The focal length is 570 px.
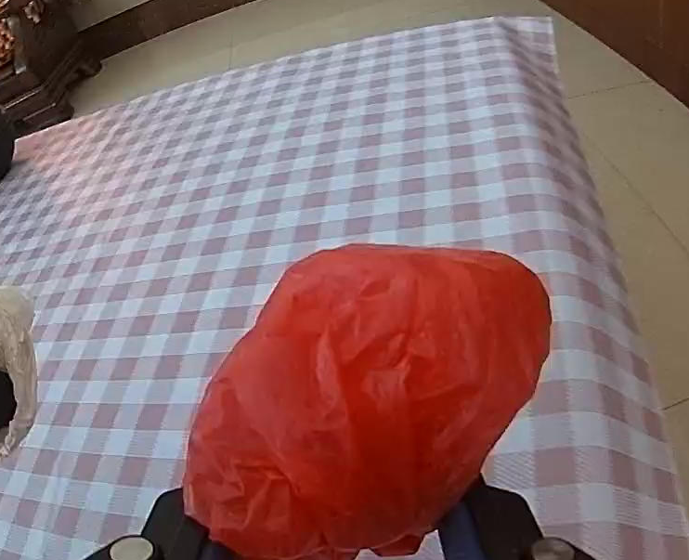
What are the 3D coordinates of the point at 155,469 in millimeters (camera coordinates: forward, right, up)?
(228, -82, -82)

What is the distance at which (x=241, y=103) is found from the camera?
1.546 feet

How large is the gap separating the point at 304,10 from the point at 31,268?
2.06m

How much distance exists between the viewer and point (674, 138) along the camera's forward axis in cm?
99.6

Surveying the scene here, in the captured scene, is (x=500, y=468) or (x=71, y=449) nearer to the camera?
(x=500, y=468)

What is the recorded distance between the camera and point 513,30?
0.46 metres

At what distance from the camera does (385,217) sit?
306 millimetres

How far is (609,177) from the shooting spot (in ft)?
3.17

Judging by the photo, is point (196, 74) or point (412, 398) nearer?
point (412, 398)

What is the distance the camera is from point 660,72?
1.11 m

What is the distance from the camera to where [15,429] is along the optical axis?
0.15 metres

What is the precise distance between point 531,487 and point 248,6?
2665 mm

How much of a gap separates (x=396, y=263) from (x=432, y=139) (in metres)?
0.28

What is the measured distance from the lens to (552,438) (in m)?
0.19

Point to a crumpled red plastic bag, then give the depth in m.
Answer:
(369,409), 0.080 m

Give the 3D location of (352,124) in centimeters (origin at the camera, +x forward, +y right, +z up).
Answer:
(39.0, 0.6, 10.9)

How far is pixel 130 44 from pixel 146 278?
2633 mm

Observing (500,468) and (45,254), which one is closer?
(500,468)
